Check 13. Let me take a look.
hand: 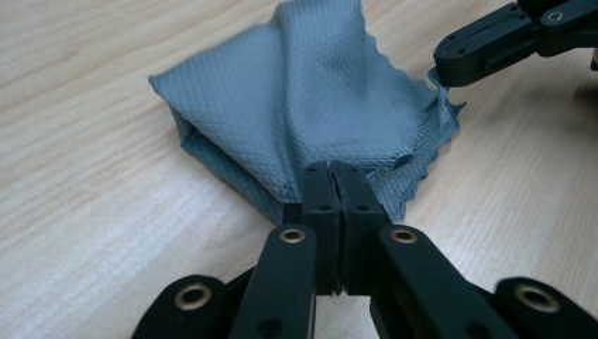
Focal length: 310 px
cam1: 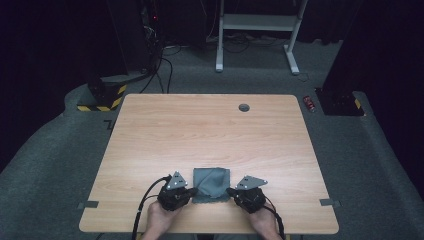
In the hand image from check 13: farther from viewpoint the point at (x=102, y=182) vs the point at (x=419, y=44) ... point at (x=419, y=44)
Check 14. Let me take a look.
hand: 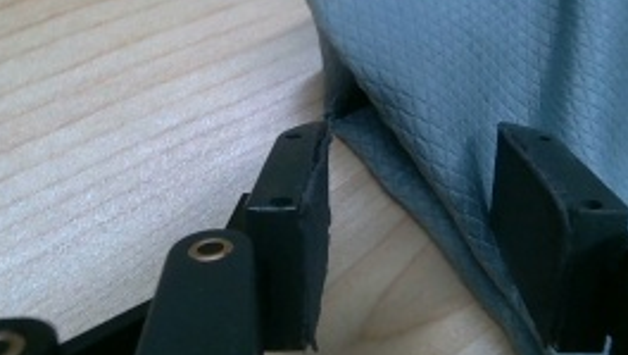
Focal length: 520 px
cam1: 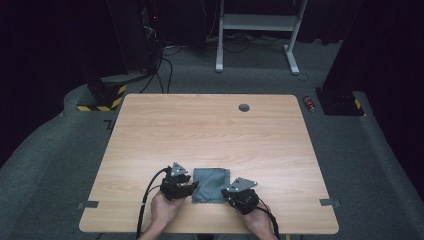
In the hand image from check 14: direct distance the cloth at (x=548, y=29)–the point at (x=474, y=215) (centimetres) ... 5
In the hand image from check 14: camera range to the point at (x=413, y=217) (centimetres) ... 12
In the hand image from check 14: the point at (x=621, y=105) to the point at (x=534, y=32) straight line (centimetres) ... 3
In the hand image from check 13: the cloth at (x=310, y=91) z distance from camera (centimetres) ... 12
